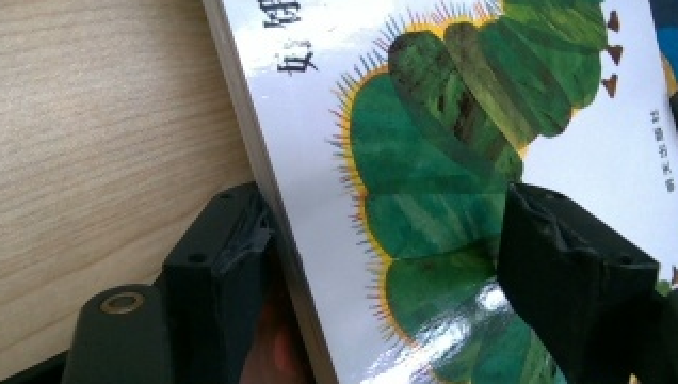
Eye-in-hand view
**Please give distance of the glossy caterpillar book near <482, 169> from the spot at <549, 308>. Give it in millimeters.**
Around 31 mm, point to point.

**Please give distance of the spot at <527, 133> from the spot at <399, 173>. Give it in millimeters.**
Around 48 mm, point to point.

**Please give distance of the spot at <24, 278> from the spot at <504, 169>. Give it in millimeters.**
Around 110 mm, point to point.

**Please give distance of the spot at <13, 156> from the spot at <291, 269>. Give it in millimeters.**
Around 71 mm, point to point.

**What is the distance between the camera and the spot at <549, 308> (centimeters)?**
The spot at <549, 308> sits about 7.6 cm away.

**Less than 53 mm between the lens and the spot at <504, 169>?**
No.

